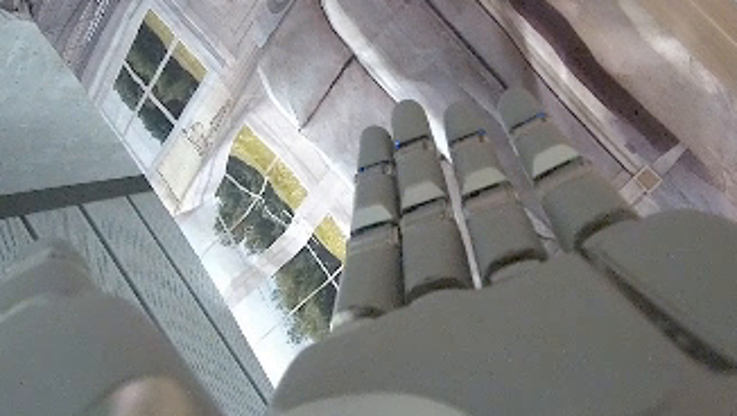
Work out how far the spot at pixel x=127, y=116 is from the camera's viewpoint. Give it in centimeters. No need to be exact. 104 centimeters
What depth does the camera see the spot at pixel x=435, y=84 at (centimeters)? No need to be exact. 69 centimeters
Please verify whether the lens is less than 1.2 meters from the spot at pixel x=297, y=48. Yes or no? Yes
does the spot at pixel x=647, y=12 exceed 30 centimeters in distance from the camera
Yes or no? Yes
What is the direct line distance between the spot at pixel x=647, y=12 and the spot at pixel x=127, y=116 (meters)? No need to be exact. 0.95 meters
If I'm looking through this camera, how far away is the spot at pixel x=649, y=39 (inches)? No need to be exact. 24 inches
